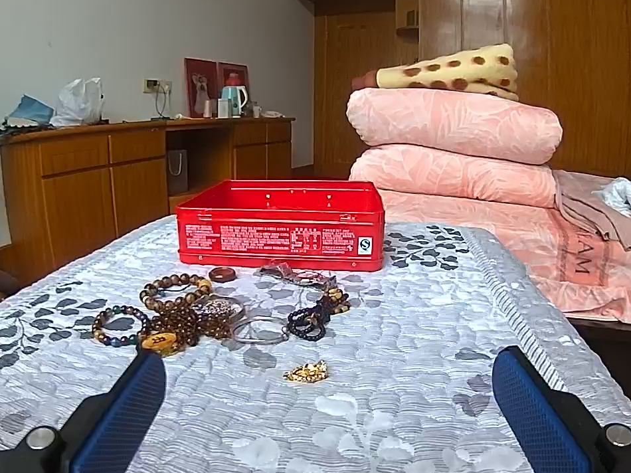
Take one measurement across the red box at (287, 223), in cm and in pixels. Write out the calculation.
Actual size ≈ 24.3 cm
Edge pixels: (177, 219), (384, 227)
Size in the image = √((384 − 177)² + (227 − 219)²) = 207 px
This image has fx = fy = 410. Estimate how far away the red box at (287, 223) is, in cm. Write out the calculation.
Depth = focal length × actual size / size in the image = 410 × 24.3 / 207 = 48.1 cm
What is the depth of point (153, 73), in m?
2.404
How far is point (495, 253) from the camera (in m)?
0.534
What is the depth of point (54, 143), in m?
1.423
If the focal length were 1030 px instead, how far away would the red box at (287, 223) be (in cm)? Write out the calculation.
Depth = focal length × actual size / size in the image = 1030 × 24.3 / 207 = 120.9 cm
